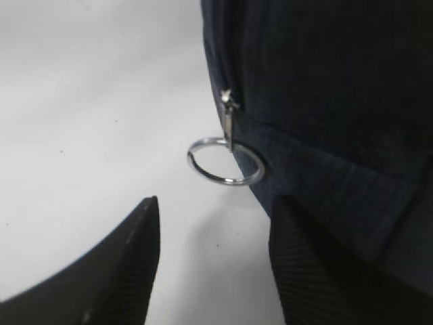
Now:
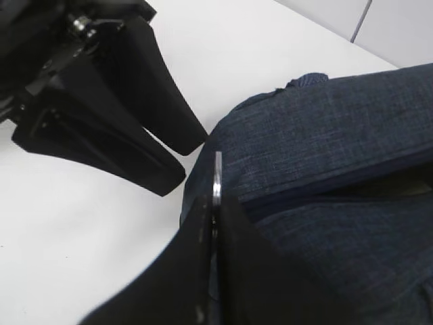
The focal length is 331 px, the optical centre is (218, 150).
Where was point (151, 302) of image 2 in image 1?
on the gripper
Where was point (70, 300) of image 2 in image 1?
[63, 206]
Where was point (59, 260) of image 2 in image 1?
[47, 159]
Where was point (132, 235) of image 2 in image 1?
[143, 122]
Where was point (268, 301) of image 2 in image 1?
on the gripper
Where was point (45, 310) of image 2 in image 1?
[29, 220]
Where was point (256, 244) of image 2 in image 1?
on the gripper
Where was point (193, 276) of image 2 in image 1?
on the gripper
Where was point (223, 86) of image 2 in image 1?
out of view
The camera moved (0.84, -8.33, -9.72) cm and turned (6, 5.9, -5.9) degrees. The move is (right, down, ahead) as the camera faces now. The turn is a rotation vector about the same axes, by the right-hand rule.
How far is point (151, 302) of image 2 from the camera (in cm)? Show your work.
Same point in image 1: it moves with the camera, so can't triangulate
Estimated depth ≈ 6.2 cm
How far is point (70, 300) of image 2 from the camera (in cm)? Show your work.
Same point in image 1: (63, 206)
Lens distortion: small
With the camera's turn undone = (63, 206) rotated by (-6, -5.9, 5.9) degrees = (8, 227)
Disparity in y = 227 − 300 = -73 px
Pixels from centre = 227 − 150 = 77 px
Depth = (focal length × move down − pixels from centre × move ahead) ÷ disparity = (331 × (-8.33) − 77 × (-9.72)) ÷ (-73) = (-2757.23 − (-748.44)) ÷ (-73) = -2008.79 ÷ (-73) = 27.5 cm
